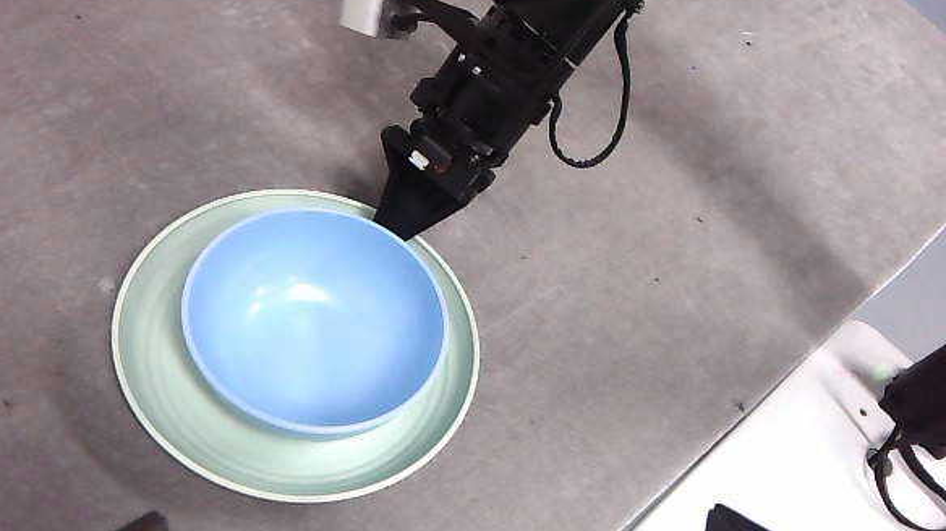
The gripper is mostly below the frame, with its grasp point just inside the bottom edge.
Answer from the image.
lateral correction for the bowl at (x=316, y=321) - Left 2.9 inches
fingertips to the plate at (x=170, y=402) - 11.7 inches
TCP approach offset of the bowl - 12.2 inches
